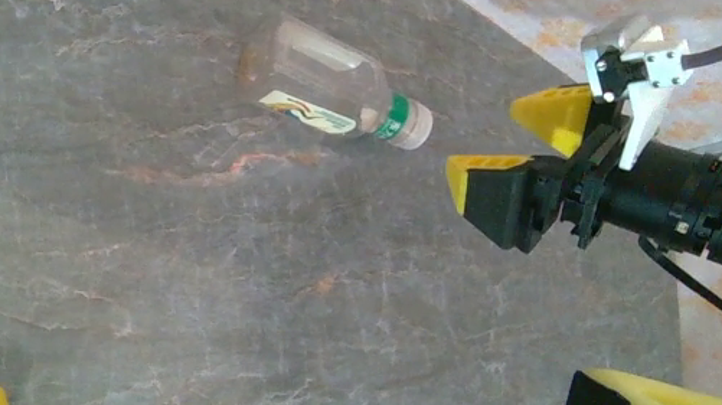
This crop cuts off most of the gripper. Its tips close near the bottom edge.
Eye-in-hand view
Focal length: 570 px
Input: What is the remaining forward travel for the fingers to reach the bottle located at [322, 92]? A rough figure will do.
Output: approx. 338 mm
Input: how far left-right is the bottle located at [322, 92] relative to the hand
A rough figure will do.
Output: right 26 mm
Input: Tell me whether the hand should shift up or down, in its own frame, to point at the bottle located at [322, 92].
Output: down
